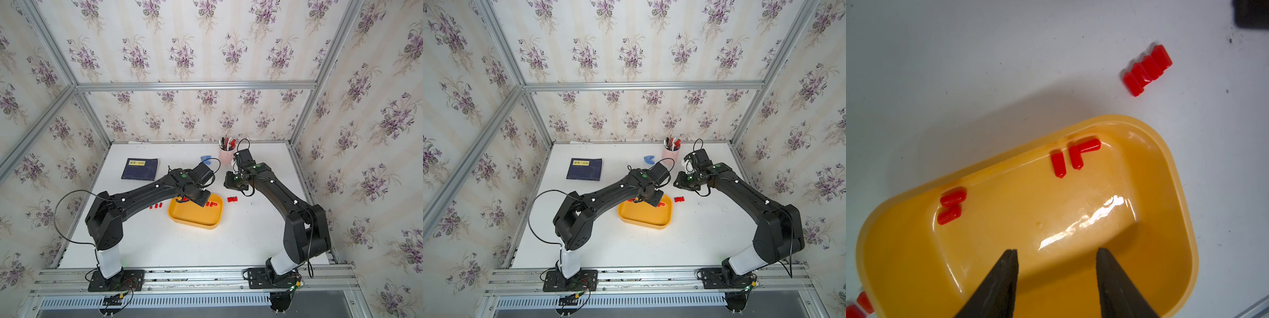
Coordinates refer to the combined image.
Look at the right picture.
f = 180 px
Straight-line range from the fingertips to the storage box at pixel <1000, 233>: 12.2 centimetres.
